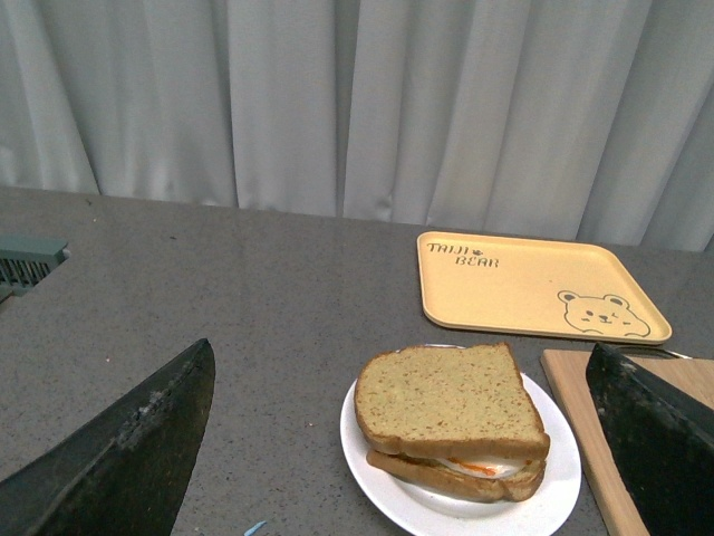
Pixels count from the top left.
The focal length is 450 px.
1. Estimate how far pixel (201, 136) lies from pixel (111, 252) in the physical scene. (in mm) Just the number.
231
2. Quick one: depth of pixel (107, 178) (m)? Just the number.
0.786
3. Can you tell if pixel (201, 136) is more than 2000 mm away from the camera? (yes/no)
No.
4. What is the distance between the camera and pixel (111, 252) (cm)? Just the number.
64.1
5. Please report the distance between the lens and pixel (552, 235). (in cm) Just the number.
75.1
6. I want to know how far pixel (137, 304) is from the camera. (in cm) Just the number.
54.4
